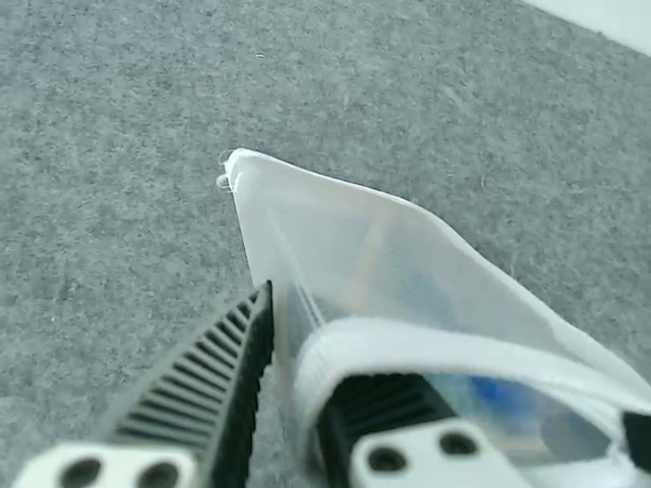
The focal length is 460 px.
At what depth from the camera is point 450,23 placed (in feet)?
1.312

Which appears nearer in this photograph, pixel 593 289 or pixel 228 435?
pixel 228 435

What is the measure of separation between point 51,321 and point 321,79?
248mm

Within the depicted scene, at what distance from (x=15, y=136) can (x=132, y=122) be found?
67 millimetres

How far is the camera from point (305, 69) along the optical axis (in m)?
0.356

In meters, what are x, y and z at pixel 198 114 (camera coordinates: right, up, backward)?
(-0.087, 0.093, -0.318)

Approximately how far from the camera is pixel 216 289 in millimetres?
278

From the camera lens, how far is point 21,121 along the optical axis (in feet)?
0.913

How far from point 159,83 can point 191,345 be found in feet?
0.865

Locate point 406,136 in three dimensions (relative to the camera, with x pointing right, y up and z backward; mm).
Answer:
(63, 87, -355)

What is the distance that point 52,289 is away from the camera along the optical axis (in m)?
0.254

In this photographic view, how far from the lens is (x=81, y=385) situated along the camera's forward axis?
243 millimetres

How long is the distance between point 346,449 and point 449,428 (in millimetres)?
18

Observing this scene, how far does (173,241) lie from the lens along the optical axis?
279 mm

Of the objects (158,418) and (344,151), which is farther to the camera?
(344,151)

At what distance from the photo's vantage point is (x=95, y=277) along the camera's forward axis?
261 mm

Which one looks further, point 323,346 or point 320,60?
point 320,60
